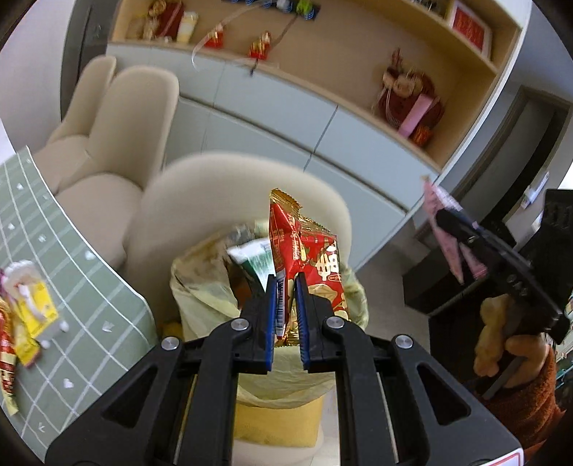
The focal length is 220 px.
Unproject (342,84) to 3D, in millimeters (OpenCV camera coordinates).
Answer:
(237, -624, 766)

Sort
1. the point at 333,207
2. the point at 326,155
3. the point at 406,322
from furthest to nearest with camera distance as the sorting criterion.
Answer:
the point at 406,322 → the point at 326,155 → the point at 333,207

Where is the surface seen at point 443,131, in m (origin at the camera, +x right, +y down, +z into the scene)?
(0.618, -0.392, 0.648)

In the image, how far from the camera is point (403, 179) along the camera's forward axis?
0.675 metres

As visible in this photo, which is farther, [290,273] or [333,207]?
[333,207]

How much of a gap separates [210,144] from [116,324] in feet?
2.517

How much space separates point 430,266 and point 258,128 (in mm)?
1595

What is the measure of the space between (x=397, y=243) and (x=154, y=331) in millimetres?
2273

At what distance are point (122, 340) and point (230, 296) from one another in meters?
0.145

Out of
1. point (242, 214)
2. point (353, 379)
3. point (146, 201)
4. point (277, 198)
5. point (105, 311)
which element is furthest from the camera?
point (242, 214)

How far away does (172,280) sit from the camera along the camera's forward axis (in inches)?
8.95

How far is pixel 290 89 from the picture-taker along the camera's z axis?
1.963 ft

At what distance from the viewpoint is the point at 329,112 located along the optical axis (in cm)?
61.6

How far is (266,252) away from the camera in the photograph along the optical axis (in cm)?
29.1

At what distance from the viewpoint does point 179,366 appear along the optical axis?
0.195ft

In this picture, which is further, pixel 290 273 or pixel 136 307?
pixel 136 307

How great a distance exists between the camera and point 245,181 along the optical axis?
12.03 inches

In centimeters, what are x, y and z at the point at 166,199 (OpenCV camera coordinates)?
(-15.5, -4.2, 25.7)

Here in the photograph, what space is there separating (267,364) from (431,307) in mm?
1965

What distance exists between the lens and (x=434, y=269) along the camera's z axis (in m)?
1.437

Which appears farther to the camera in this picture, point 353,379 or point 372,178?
point 372,178

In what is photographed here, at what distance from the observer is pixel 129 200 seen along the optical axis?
68.8 centimetres

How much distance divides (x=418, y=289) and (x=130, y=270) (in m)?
1.802
